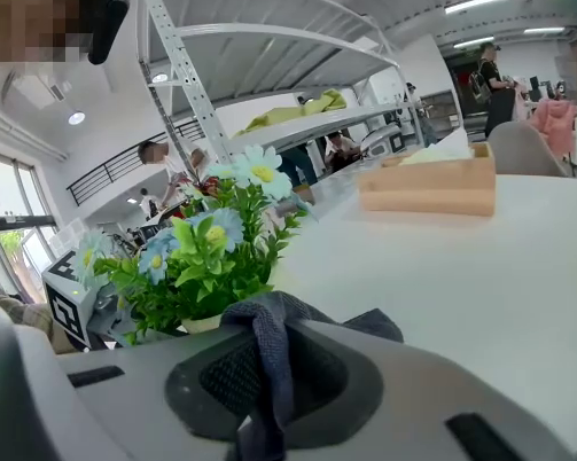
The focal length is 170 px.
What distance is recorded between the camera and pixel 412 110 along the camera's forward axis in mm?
1333

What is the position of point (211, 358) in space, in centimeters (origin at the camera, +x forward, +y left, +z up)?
(5.9, 3.2, -5.4)

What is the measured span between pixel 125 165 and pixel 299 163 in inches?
231.08

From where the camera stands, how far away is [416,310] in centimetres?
13.4

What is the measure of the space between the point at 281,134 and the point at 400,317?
556 mm

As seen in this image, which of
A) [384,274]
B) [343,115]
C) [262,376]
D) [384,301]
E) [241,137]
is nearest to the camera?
[262,376]

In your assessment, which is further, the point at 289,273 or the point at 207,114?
the point at 207,114

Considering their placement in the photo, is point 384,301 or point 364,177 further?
point 364,177

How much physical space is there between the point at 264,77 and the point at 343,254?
3.887ft

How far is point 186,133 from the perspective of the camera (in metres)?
5.042

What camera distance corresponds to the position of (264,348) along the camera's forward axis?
0.082 m

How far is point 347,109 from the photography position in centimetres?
68.6

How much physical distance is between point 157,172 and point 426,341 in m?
6.621

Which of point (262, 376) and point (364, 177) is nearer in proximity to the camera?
point (262, 376)

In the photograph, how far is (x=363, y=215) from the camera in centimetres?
34.2

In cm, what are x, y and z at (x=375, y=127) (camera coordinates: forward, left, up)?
(177.2, -103.8, 121.0)

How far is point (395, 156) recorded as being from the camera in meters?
0.344

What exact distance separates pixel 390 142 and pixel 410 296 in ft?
5.202

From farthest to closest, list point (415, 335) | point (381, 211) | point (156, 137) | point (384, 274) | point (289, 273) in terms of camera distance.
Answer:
point (156, 137) → point (381, 211) → point (289, 273) → point (384, 274) → point (415, 335)

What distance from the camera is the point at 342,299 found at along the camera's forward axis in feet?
0.608

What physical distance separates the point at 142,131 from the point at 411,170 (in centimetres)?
685.9

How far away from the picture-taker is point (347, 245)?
276mm

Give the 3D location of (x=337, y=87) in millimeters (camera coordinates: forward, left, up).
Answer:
(1505, -536, 1506)
